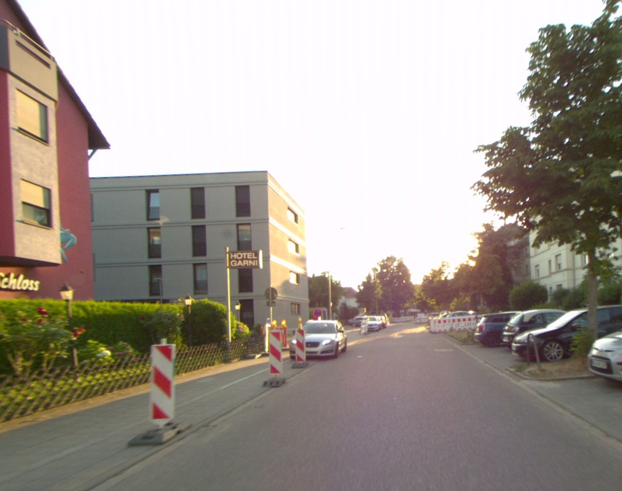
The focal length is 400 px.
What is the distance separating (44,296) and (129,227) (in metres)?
18.6

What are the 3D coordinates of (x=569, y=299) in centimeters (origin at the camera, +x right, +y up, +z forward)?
(2036, -393, 2796)

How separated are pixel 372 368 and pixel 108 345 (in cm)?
817

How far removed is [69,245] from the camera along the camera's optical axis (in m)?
18.5

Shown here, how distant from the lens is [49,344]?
378 inches

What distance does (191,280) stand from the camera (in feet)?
109

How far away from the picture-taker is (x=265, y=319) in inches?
1238

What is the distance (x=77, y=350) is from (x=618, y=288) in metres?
24.8

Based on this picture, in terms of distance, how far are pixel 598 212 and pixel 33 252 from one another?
54.4ft

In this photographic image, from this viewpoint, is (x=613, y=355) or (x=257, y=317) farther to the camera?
(x=257, y=317)

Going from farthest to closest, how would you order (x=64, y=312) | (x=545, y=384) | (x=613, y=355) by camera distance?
(x=64, y=312)
(x=545, y=384)
(x=613, y=355)

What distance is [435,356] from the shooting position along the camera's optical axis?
14.1 m

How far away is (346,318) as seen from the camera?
67149mm

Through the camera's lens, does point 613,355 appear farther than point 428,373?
No

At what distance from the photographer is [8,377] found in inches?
420

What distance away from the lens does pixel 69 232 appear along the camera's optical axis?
18.5m

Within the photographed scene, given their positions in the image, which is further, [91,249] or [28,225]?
[91,249]

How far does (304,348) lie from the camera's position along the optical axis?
12517mm

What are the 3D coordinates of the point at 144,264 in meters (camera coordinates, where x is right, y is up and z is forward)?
(-12.00, -1.76, 34.13)

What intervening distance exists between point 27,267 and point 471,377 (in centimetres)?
1490

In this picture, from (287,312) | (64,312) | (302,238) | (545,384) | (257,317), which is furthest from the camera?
(302,238)

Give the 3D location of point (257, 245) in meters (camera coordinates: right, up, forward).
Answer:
(-3.61, -0.21, 32.52)

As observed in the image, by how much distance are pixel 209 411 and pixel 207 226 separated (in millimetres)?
26726
